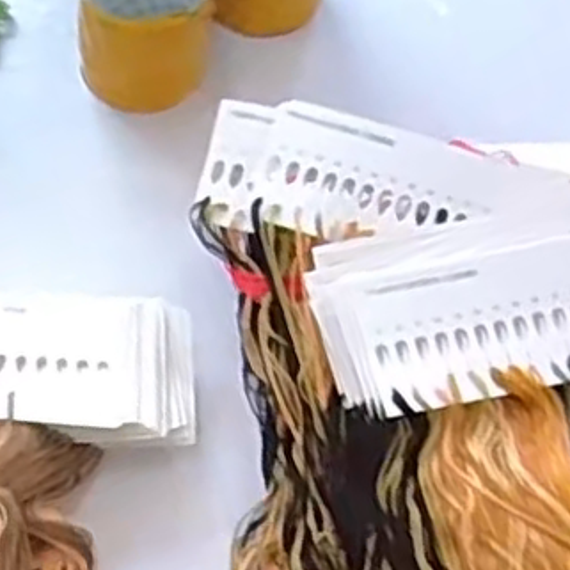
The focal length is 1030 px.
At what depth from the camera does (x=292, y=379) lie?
0.563 meters

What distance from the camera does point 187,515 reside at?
0.554 m

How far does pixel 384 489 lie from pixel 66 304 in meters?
0.199

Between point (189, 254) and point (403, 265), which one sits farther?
point (189, 254)

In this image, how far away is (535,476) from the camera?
20.86 inches

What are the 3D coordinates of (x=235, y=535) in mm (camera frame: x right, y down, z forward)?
(-27, 135, 550)

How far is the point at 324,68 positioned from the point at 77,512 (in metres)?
0.362

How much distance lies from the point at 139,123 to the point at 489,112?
25.5cm

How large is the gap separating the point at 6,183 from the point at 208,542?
274 mm

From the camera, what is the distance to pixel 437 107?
30.00 inches

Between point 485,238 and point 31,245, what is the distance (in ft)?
0.907

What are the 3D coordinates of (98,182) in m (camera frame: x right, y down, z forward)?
(-0.121, -0.067, 0.671)

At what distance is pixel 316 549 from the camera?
535 millimetres

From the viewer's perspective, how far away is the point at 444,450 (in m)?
0.532

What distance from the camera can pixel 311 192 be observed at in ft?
1.956

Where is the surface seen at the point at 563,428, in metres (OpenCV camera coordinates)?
(0.144, 0.075, 0.550)

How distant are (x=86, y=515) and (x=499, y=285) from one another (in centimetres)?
25.6

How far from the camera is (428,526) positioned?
0.518 m

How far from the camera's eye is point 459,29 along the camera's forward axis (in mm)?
783
